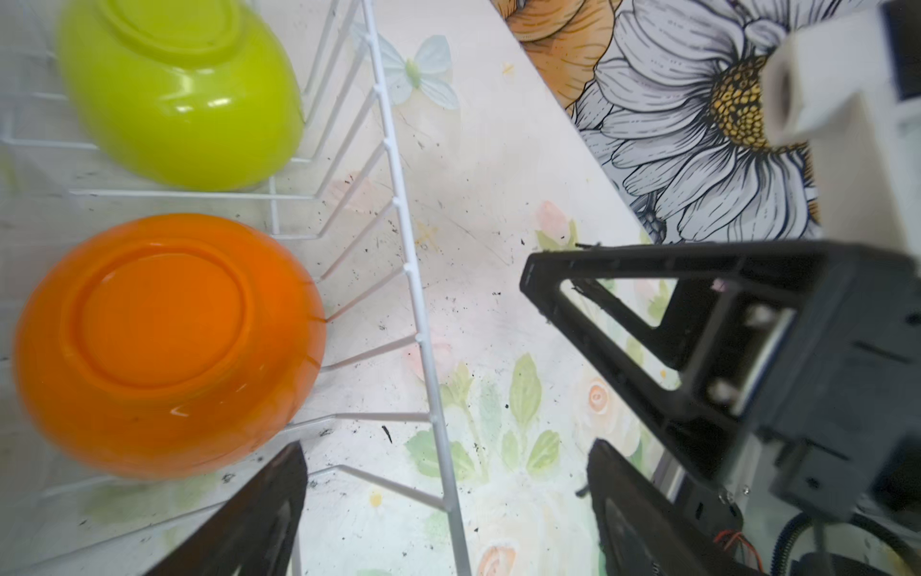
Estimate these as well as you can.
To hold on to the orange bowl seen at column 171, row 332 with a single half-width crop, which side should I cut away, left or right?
right
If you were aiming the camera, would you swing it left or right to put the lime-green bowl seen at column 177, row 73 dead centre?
left
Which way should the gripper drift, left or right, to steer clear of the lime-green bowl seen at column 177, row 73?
right
